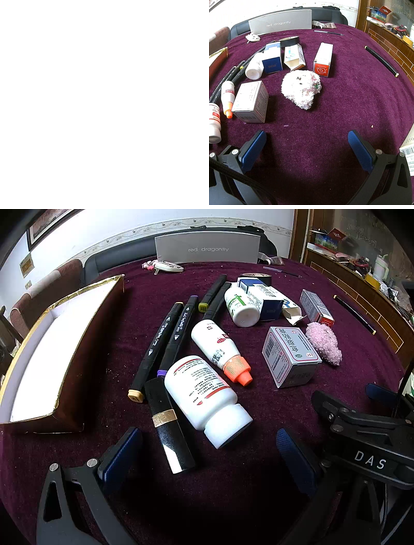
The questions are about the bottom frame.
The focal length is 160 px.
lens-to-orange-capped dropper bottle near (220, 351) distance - 130 millimeters
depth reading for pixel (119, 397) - 130 millimeters
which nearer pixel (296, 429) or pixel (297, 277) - pixel (296, 429)
